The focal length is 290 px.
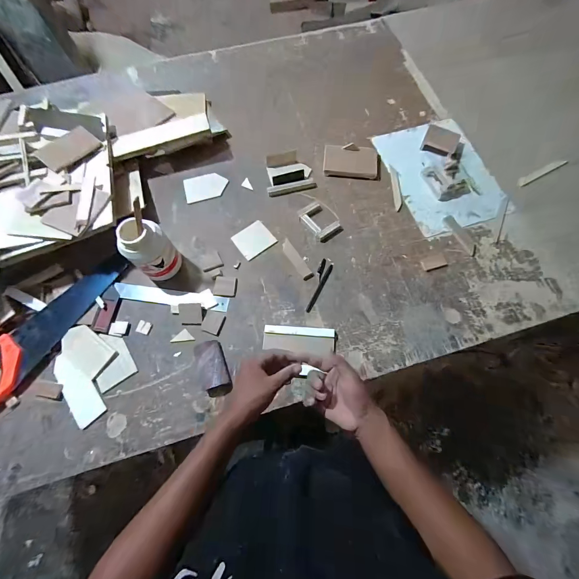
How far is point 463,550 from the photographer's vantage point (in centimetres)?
34.6

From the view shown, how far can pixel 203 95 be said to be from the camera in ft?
2.965

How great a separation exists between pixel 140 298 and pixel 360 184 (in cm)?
65.4

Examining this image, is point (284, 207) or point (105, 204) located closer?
point (105, 204)

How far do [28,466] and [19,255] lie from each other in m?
0.442

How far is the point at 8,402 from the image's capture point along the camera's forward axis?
0.618 meters

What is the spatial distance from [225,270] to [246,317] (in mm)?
132

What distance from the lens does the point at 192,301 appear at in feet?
2.279

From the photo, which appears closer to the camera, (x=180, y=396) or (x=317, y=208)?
(x=180, y=396)

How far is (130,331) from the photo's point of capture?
0.682 meters

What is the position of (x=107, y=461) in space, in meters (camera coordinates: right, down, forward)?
(-0.362, 0.344, 0.583)

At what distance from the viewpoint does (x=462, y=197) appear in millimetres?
800

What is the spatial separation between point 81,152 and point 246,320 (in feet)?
1.936

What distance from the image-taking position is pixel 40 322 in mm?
676

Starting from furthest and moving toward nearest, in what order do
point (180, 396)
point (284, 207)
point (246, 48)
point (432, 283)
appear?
1. point (246, 48)
2. point (284, 207)
3. point (432, 283)
4. point (180, 396)

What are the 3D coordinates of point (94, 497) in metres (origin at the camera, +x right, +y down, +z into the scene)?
(-0.833, 0.892, 1.252)

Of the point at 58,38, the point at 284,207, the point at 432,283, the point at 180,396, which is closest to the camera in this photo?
the point at 180,396

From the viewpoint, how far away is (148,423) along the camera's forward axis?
0.611 meters

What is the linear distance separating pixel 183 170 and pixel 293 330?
0.565 m

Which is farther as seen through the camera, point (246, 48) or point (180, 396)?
point (246, 48)

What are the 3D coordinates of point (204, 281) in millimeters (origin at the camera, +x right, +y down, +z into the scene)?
(-210, -20, 722)

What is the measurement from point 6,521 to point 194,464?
57.74 inches

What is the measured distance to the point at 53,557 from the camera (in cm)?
116.1
